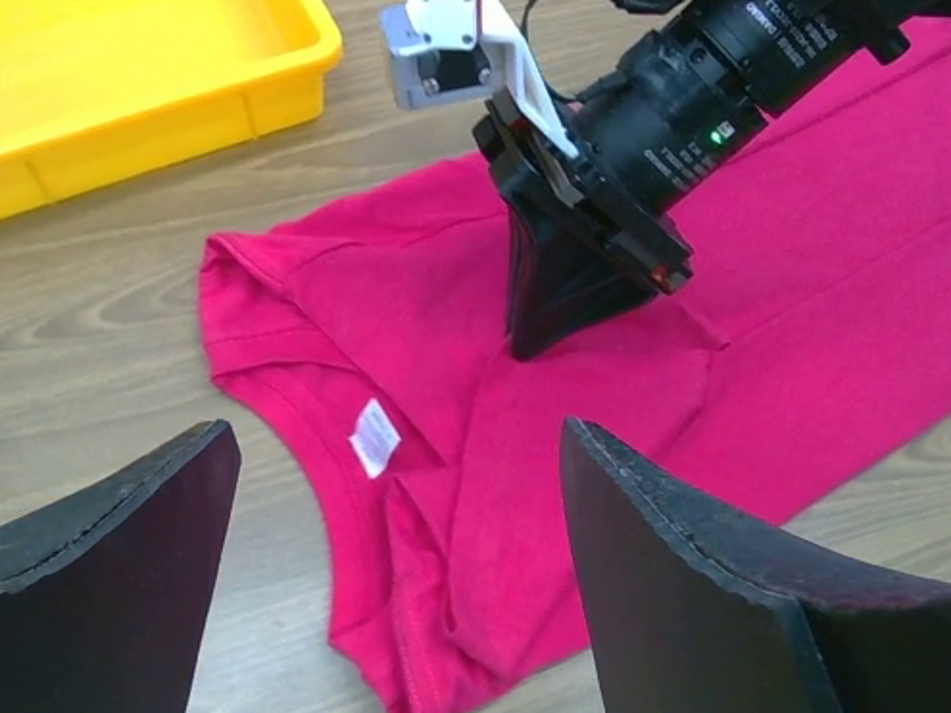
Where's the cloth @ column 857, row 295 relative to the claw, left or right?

Right.

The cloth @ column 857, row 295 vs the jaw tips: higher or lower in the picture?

Higher.

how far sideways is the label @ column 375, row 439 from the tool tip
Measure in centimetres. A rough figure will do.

Left by 2 cm.

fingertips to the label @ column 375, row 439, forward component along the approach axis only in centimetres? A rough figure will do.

11 cm.

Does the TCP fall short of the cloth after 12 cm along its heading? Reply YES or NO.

YES.

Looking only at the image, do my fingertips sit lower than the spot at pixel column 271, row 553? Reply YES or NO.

NO.

